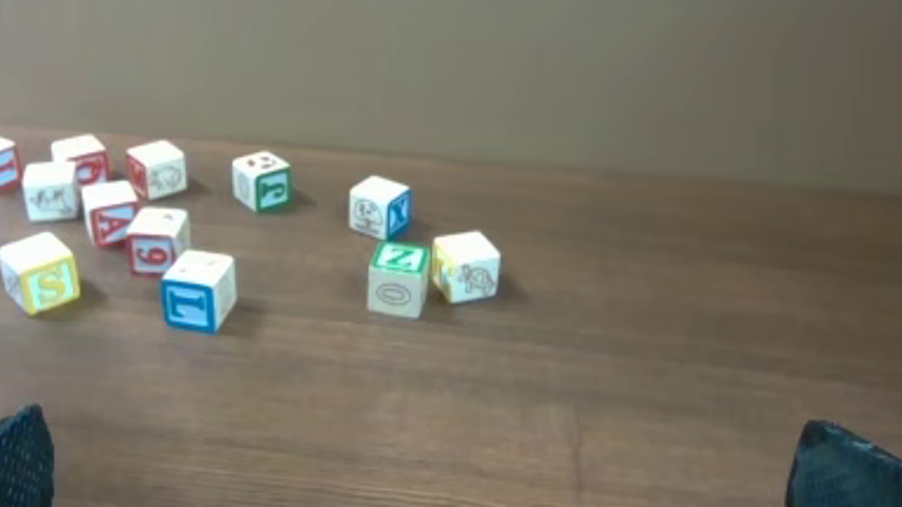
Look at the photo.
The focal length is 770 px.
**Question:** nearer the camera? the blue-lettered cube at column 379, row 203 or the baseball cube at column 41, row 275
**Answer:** the baseball cube

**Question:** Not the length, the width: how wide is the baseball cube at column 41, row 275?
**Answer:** 0.036 metres

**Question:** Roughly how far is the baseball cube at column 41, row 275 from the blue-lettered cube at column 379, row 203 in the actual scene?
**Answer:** 0.205 metres

